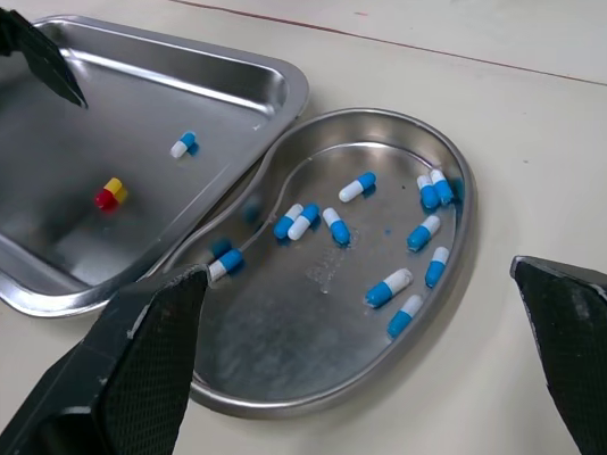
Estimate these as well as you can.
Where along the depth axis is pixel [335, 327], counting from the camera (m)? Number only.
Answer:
0.192
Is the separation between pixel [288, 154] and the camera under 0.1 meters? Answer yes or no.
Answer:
no
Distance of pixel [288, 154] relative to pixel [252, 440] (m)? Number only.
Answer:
0.150
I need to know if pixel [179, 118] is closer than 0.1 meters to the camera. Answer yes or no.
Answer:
no
